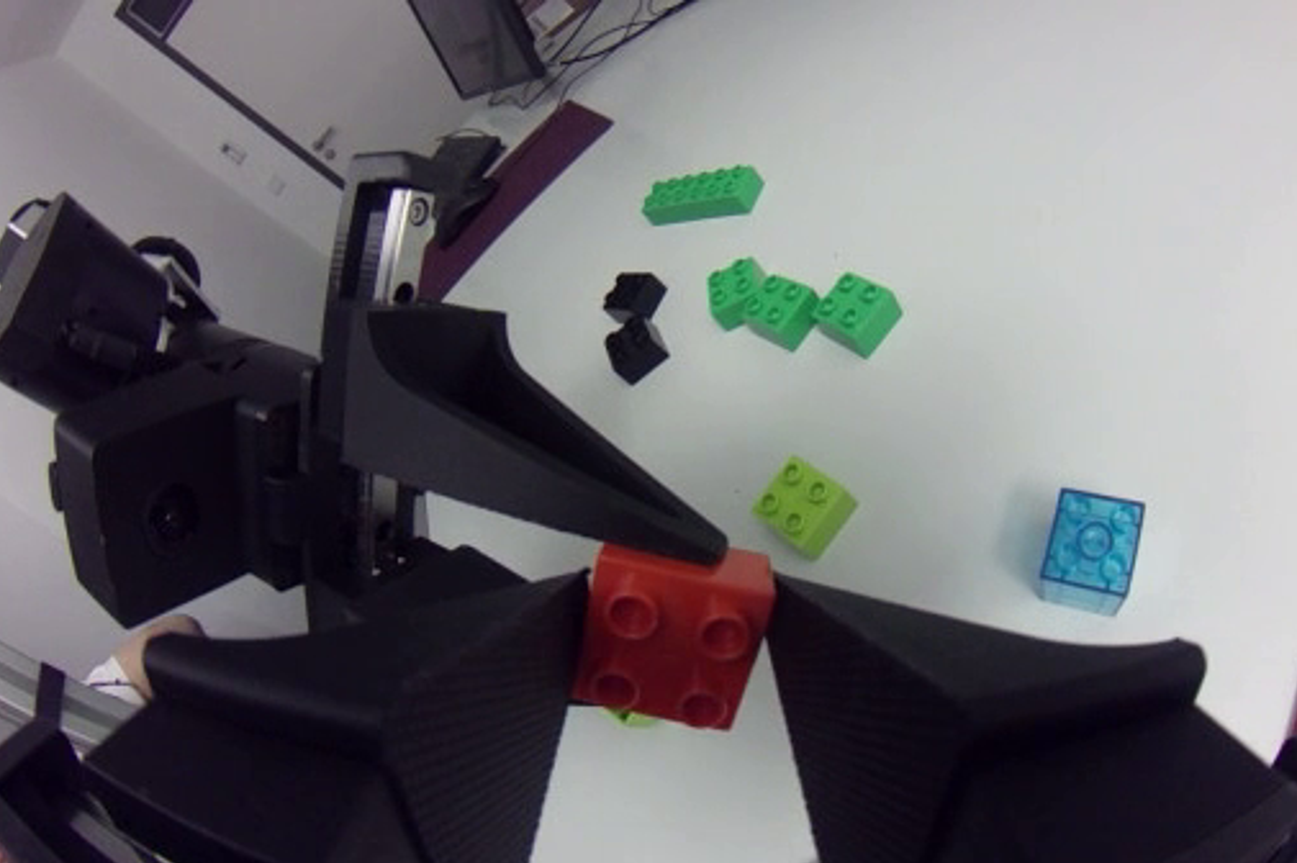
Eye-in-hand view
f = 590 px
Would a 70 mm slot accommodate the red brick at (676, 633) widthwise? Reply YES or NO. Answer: YES
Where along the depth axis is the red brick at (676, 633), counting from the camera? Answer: 9.8 cm
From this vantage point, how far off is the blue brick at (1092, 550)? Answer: 14.6 cm
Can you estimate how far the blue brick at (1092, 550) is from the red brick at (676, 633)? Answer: 13.6 cm
